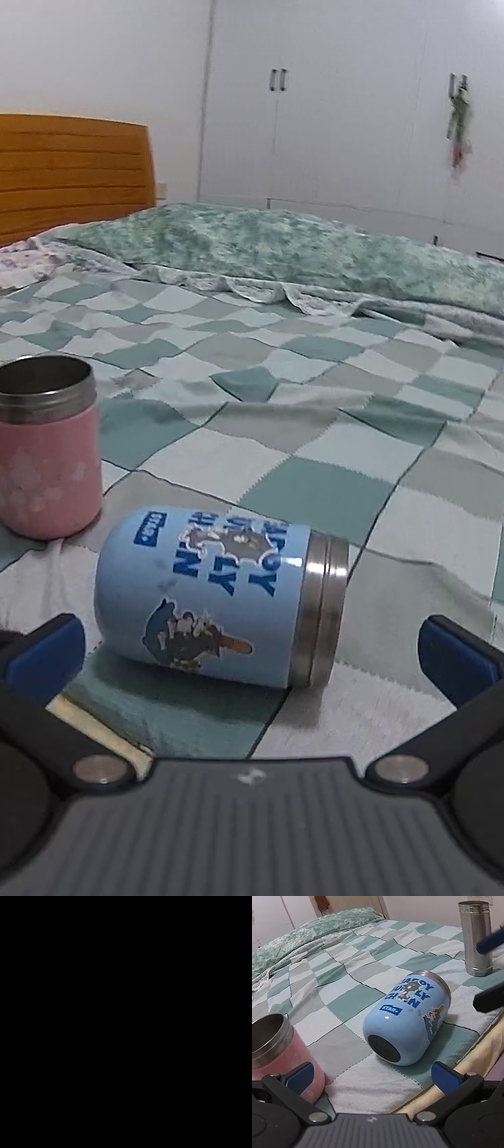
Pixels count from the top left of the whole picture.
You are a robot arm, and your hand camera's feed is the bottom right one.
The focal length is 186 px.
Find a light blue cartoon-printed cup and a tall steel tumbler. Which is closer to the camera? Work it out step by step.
Light blue cartoon-printed cup: pixel (408, 1018), depth ≈ 18.9 cm
Tall steel tumbler: pixel (475, 936), depth ≈ 28.0 cm
Depths: 18.9 < 28.0
Answer: light blue cartoon-printed cup
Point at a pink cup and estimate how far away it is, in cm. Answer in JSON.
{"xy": [280, 1057], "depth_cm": 16.8}
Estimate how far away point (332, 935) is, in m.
0.941
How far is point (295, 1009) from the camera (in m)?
0.439
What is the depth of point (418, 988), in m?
0.214
